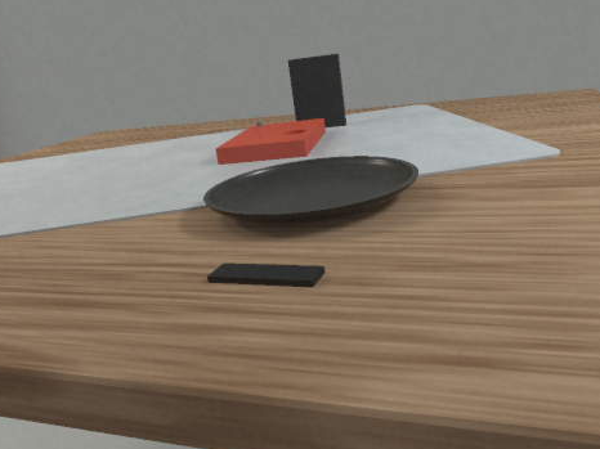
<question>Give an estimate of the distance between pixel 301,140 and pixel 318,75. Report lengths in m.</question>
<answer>0.203</answer>
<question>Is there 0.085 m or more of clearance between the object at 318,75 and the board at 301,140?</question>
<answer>Nope.</answer>
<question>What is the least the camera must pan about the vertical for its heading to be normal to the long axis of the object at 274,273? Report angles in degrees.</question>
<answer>22</answer>
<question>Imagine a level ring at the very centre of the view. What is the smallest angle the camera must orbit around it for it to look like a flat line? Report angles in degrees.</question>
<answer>18</answer>
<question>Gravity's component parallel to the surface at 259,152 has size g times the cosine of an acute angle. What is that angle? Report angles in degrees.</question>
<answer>0</answer>
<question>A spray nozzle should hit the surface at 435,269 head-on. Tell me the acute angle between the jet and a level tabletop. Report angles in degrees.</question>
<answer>90</answer>
